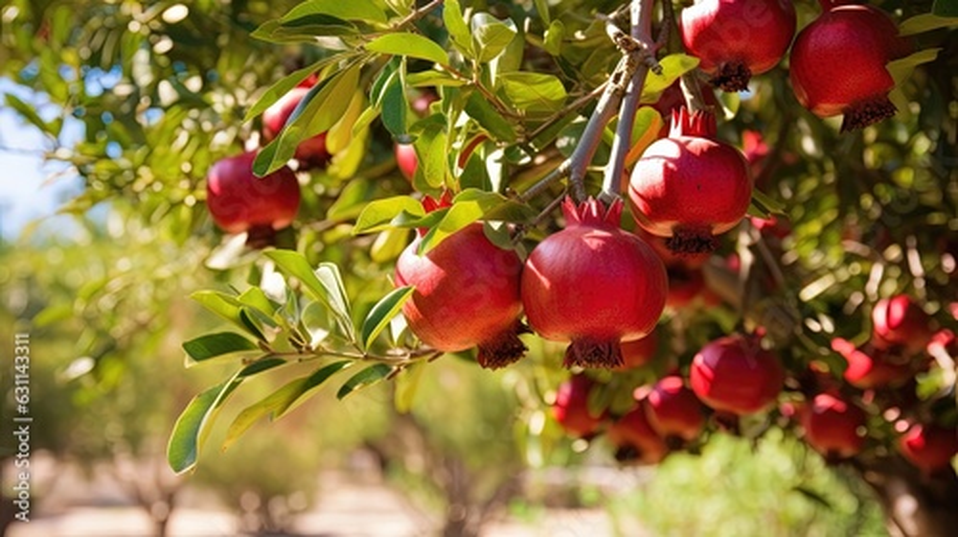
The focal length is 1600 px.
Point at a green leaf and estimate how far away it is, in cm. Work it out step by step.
Position in the image: (280, 401)
Opposite edges: (223, 442), (349, 361)
Size in pixels = √((349 - 223)² + (442 - 361)²) = 150 px
Real size ≈ 9.7 cm
Depth = focal length × real size / size in pixels = 1600 × 9.7 / 150 = 103.5 cm
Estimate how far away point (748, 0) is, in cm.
102.6
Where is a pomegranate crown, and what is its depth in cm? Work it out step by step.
Position in the image: (593, 213)
Opposite edges: (562, 211), (621, 213)
Size in pixels = √((621 - 562)² + (213 - 211)²) = 59 px
Real size ≈ 3.4 cm
Depth = focal length × real size / size in pixels = 1600 × 3.4 / 59 = 92.2 cm
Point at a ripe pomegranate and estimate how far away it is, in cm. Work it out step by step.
Position in the image: (593, 286)
Opposite edges: (591, 198), (596, 365)
Size in pixels = √((596 - 591)² + (365 - 198)²) = 167 px
Real size ≈ 9.4 cm
Depth = focal length × real size / size in pixels = 1600 × 9.4 / 167 = 90.1 cm
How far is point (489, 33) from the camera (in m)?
0.99
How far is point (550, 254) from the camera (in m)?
0.91
